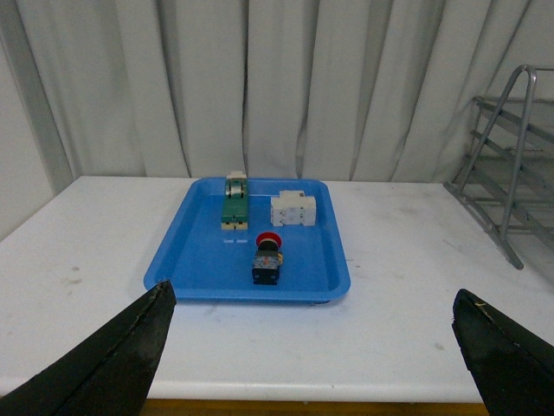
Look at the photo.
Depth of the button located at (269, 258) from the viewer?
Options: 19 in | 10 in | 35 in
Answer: 19 in
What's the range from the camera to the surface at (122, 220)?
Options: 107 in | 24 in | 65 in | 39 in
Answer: 24 in
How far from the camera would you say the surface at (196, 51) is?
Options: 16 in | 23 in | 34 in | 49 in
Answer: 23 in
